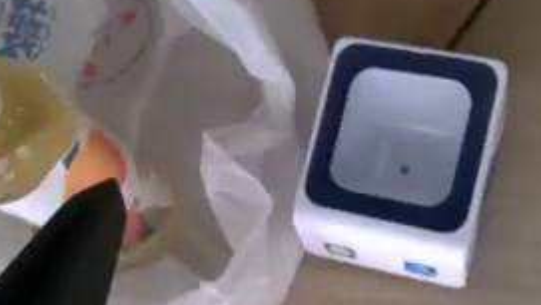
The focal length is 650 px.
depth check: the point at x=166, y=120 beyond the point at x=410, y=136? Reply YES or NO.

YES.

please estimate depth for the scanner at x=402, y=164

12.7in.

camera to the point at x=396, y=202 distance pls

12.4in.

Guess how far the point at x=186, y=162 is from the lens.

16.4in.

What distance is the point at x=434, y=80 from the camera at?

12.9in.

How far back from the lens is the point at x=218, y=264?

14.9in.

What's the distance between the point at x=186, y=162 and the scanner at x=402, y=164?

5.9in.

